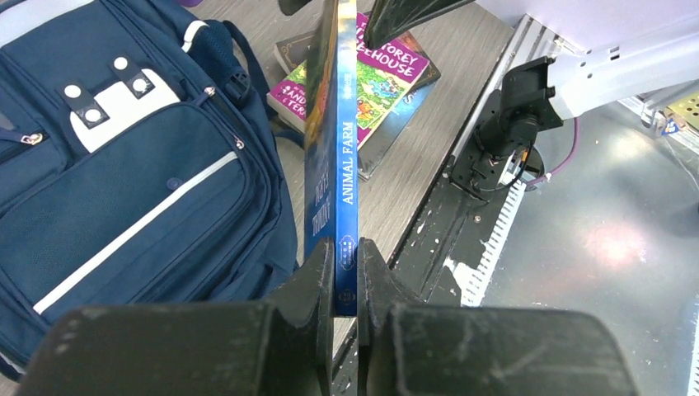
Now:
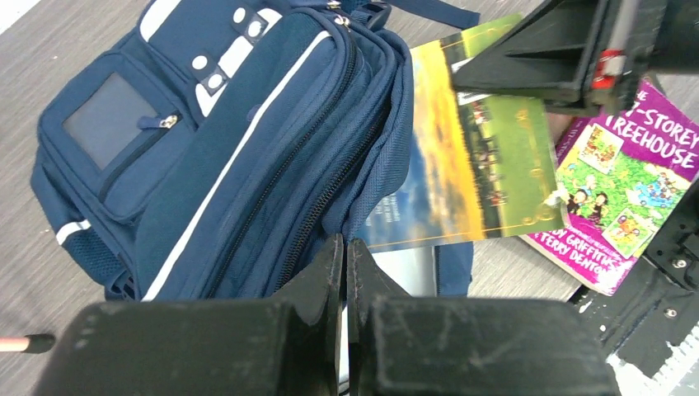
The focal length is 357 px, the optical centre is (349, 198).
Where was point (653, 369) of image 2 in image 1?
[476, 262]
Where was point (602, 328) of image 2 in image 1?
[436, 241]
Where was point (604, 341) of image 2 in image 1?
[440, 251]
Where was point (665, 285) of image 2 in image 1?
[470, 200]
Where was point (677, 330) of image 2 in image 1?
[485, 230]
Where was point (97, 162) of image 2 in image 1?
out of view
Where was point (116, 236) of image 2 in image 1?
out of view
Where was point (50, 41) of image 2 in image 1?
out of view
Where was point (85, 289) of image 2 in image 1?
out of view
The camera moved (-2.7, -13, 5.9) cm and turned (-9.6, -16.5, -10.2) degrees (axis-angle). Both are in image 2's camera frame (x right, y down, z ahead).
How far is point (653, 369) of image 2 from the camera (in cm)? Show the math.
Same point in image 1: (476, 262)
Lens distortion: small
With the camera's turn undone = (476, 262) rotated by (9.6, 16.5, 10.2) degrees = (593, 241)
Disparity in y = 241 − 369 = -128 px
Pixels from centre = 241 − 198 = 43 px
Depth = (focal length × move down − pixels from centre × move ahead) ÷ disparity = (357 × (-13) − 43 × 5.9) ÷ (-128) = (-4641 − 253.7) ÷ (-128) = -4894.7 ÷ (-128) = 38.2 cm
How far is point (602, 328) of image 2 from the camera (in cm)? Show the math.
Same point in image 1: (436, 241)
Lens distortion: small
With the camera's turn undone = (436, 241) rotated by (9.6, 16.5, 10.2) degrees = (550, 209)
Disparity in y = 209 − 328 = -119 px
Pixels from centre = 209 − 198 = 11 px
Depth = (focal length × move down − pixels from centre × move ahead) ÷ disparity = (357 × (-13) − 11 × 5.9) ÷ (-119) = (-4641 − 64.9) ÷ (-119) = -4705.9 ÷ (-119) = 39.5 cm
